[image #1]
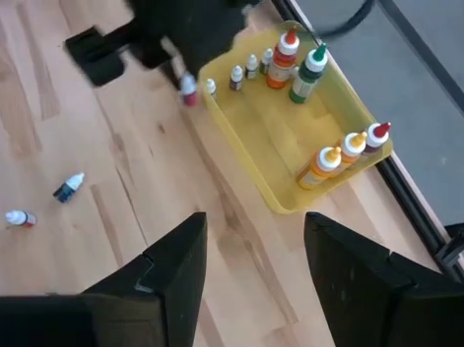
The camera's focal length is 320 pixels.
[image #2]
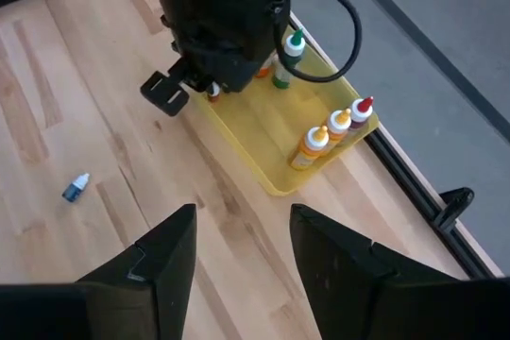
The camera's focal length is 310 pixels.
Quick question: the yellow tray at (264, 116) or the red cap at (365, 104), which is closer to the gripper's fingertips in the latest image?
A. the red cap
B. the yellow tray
A

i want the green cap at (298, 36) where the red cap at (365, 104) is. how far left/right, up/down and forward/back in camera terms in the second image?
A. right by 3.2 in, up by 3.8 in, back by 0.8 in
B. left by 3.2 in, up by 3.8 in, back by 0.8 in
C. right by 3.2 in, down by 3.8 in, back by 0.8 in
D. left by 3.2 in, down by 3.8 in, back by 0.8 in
C

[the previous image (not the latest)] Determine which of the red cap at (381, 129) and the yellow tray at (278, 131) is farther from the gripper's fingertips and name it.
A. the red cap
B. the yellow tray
B

